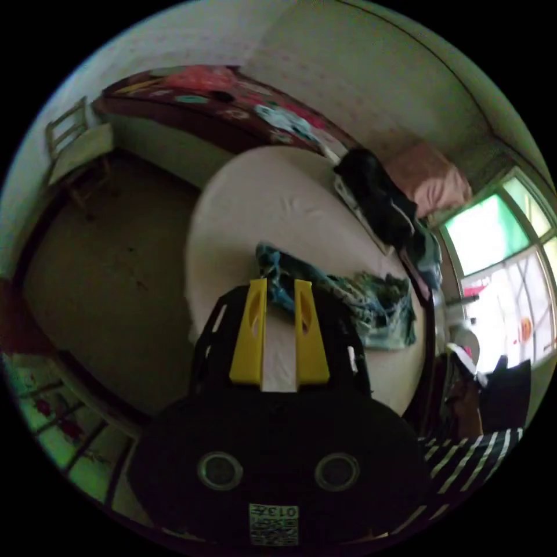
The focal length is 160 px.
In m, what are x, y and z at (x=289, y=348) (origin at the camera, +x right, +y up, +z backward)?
(0.014, -0.125, -0.305)

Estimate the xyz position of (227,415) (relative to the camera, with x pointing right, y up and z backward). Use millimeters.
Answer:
(-19, -45, -43)

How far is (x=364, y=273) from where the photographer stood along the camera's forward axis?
1.632ft

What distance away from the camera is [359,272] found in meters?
0.492

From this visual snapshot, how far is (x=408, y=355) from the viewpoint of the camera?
548 mm

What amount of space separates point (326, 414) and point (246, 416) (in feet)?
0.088

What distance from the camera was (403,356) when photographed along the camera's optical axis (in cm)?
52.4

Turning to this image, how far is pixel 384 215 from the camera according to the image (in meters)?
0.519

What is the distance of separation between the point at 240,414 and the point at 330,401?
3.1 cm

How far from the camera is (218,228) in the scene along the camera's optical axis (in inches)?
12.09

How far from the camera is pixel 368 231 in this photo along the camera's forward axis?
0.597 m

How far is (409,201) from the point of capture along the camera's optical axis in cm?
52.2

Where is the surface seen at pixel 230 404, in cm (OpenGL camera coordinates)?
(-1.8, -4.2, -4.7)

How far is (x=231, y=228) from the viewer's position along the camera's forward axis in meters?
0.322
